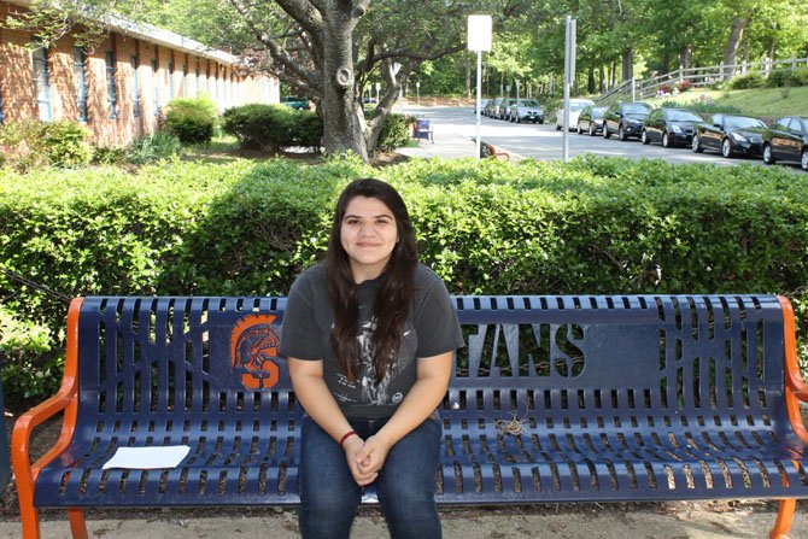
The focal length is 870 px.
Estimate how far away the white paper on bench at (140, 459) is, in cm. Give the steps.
Edge pixels: (108, 459), (186, 457)
Physical size ≈ 31.9 cm
Size in the image = sqrt((186 - 108)^2 + (459 - 457)^2) = 78 px
Depth = focal length * physical size / size in the image = 870 * 31.9 / 78 = 355.8 cm
